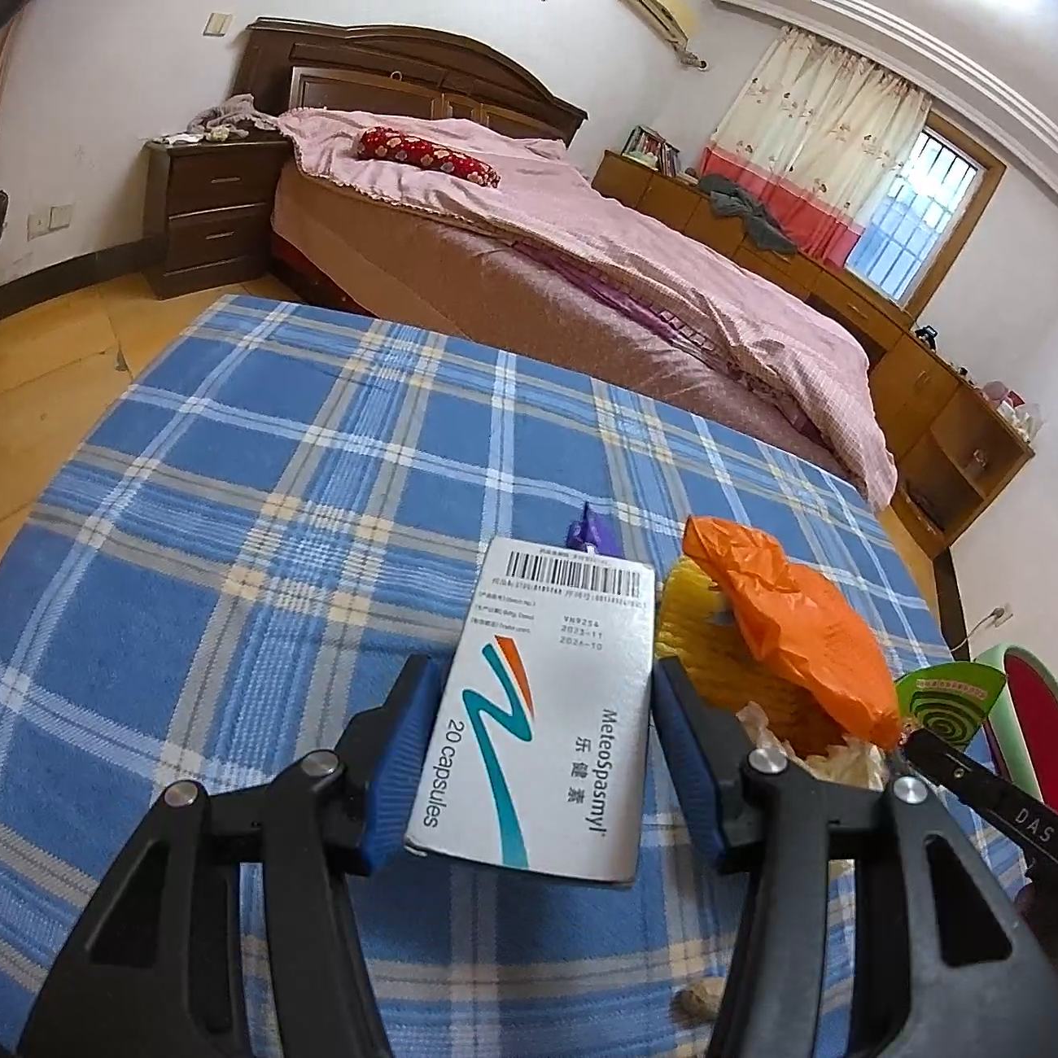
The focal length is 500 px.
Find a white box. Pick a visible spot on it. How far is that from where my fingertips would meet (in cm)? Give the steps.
Where the fingertips would meet: pixel (549, 668), depth: about 13.1 cm
White box: pixel (531, 776), depth: about 9.7 cm
Forward = object depth - fingertip depth = 9.7 - 13.1 = -3.4 cm
Right of the fingertips: about -0.4 cm
Down from the fingertips: about 1.6 cm
Straight-line distance = sqrt(forward^2 + right^2 + down^2) = sqrt((-3.4)^2 + (-0.4)^2 + 1.6^2) = 3.8 cm
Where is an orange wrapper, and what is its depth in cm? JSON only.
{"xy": [798, 626], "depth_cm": 15.5}
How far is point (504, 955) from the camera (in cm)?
9.9
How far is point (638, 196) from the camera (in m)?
2.78
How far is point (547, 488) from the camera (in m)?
0.24
